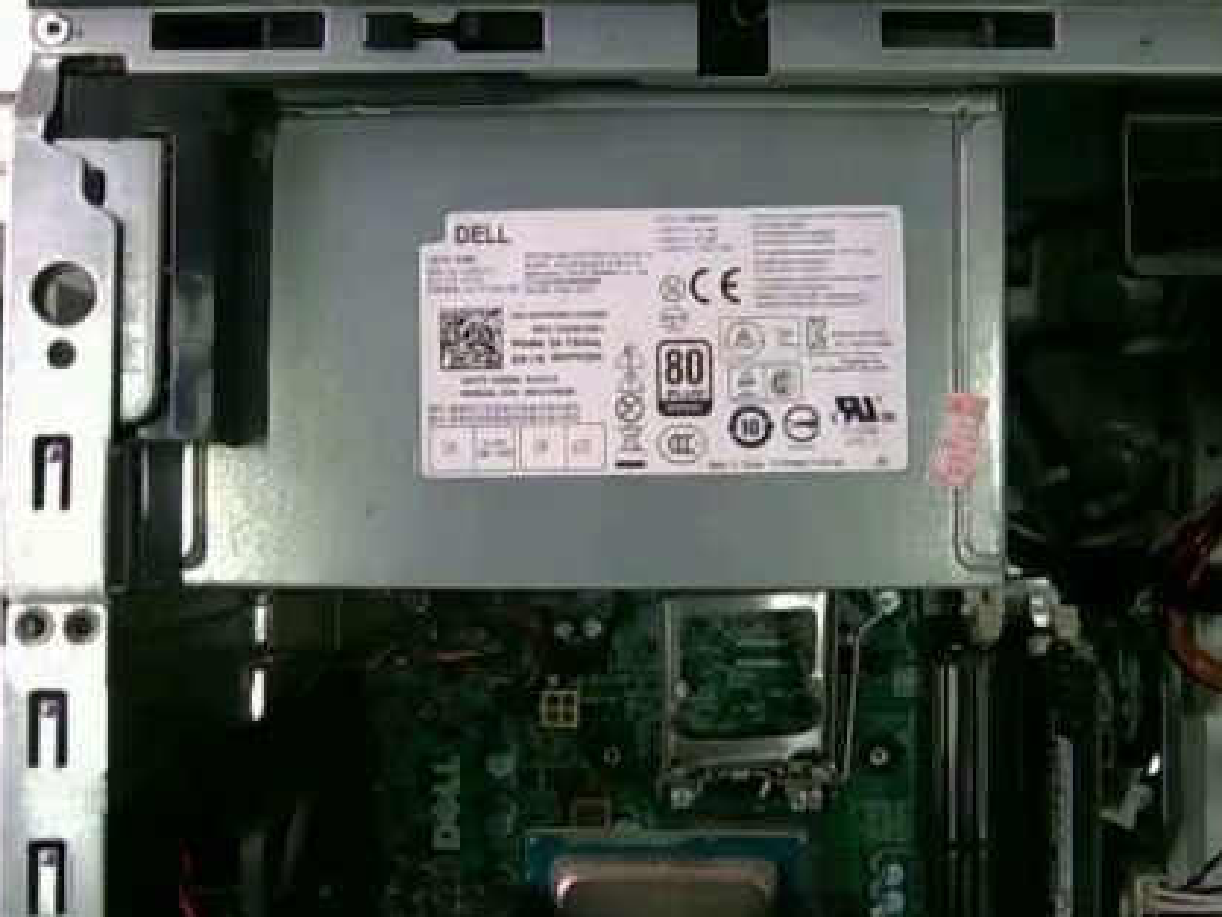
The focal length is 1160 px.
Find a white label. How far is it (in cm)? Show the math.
Location: (622, 344)
Edge pixels: (424, 346), (904, 337)
Size in the image = sqrt((904 - 424)^2 + (346 - 337)^2) = 480 px
True size: about 7.7 cm
Depth = focal length * true size / size in the image = 1160 * 7.7 / 480 = 18.6 cm
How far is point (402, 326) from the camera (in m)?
0.186
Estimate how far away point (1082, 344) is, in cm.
33.8
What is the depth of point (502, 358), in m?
0.186
